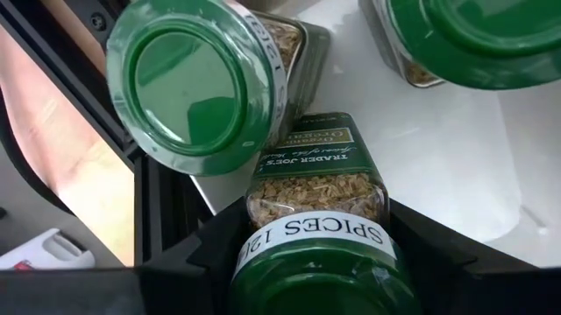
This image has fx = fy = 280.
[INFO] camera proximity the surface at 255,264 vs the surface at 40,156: surface at 255,264
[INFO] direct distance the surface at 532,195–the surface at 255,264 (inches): 7.3
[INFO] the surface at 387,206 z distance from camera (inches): 3.2
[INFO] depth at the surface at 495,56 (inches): 2.1
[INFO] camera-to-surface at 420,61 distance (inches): 2.3
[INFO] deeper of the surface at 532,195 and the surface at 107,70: surface at 532,195
